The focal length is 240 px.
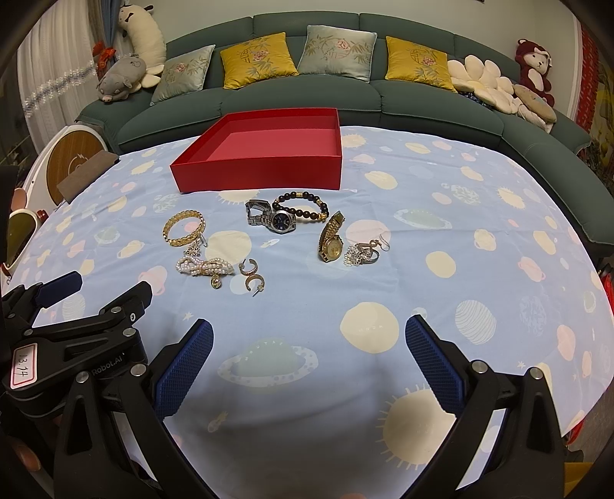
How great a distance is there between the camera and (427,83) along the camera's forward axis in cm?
93.3

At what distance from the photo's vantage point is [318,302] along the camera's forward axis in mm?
194

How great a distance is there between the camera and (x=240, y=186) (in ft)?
0.995

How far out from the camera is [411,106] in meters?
0.807

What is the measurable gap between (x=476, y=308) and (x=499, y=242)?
0.392ft

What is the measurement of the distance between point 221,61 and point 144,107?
1.890 ft

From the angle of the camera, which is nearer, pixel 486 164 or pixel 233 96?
pixel 486 164

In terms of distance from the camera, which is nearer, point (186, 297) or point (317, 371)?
point (317, 371)

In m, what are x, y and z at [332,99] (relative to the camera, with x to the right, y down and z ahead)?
(0.104, -0.622, 0.836)

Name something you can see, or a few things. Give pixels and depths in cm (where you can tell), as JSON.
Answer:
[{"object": "pearl bracelet", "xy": [205, 267]}, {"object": "silver watch", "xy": [271, 217], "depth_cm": 24.7}, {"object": "dark bead bracelet", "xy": [303, 205]}, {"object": "gold watch", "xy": [331, 238], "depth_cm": 23.4}, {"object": "gold bangle", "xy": [183, 227]}, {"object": "empty red box", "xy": [261, 173], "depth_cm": 28.5}]

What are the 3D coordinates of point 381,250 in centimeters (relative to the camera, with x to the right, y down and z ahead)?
(7.4, 0.2, 22.9)

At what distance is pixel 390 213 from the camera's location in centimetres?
26.5

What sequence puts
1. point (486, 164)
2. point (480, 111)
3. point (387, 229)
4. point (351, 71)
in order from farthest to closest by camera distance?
point (351, 71), point (480, 111), point (486, 164), point (387, 229)

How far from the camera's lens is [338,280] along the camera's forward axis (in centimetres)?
20.8

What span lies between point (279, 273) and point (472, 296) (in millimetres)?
190

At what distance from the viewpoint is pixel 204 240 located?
24.8 centimetres

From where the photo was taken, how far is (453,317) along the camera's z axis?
0.174m

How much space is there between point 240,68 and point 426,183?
4.166ft
